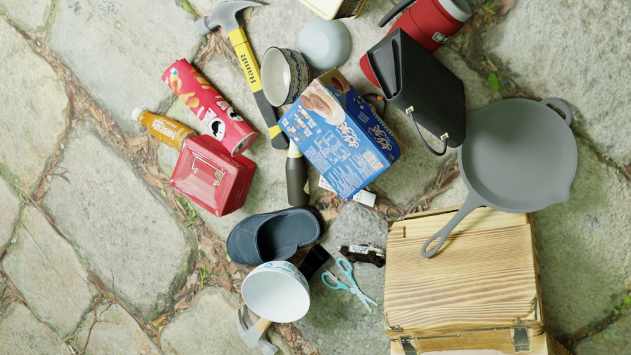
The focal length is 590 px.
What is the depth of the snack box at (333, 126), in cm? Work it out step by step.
Edge pixels: (304, 91), (377, 177)
True size across the line of sight ≈ 21.1 cm
Size in pixels = √((377 − 304)² + (177 − 91)²) = 113 px
Depth = focal length × true size / size in pixels = 590 × 21.1 / 113 = 110.2 cm
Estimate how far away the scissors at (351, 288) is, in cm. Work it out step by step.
Edge pixels: (325, 271), (372, 312)
True size across the line of sight ≈ 13.1 cm
Size in pixels = √((372 − 325)² + (312 − 271)²) = 62 px
Depth = focal length × true size / size in pixels = 590 × 13.1 / 62 = 124.7 cm
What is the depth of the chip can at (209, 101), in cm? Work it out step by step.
Edge pixels: (170, 66), (248, 148)
True size across the line of sight ≈ 24.2 cm
Size in pixels = √((248 − 170)² + (148 − 66)²) = 113 px
Depth = focal length × true size / size in pixels = 590 × 24.2 / 113 = 126.4 cm
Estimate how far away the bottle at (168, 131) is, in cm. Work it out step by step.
Edge pixels: (136, 107), (194, 136)
True size across the line of sight ≈ 14.8 cm
Size in pixels = √((194 − 136)² + (136 − 107)²) = 65 px
Depth = focal length × true size / size in pixels = 590 × 14.8 / 65 = 134.3 cm
